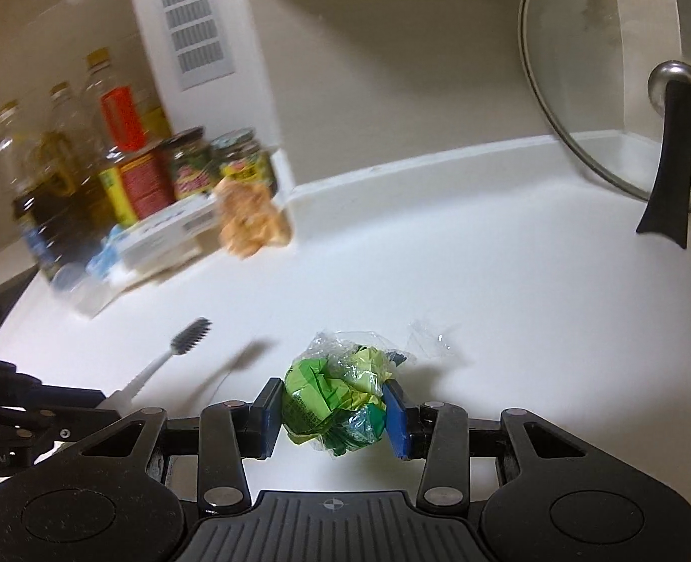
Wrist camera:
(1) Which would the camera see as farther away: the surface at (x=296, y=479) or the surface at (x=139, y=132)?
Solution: The surface at (x=139, y=132)
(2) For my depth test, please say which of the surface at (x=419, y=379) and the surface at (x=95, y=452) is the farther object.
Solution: The surface at (x=419, y=379)
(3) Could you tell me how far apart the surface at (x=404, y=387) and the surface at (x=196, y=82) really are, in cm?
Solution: 48 cm
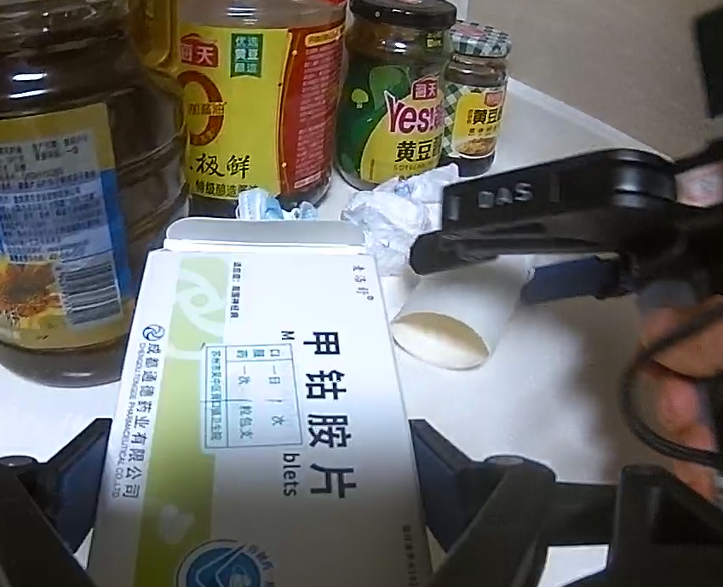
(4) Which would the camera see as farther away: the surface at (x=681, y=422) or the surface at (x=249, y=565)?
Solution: The surface at (x=681, y=422)
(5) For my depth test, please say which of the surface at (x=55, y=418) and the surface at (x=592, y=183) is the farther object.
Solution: The surface at (x=55, y=418)
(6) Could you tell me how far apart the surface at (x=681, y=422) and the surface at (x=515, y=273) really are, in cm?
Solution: 12 cm
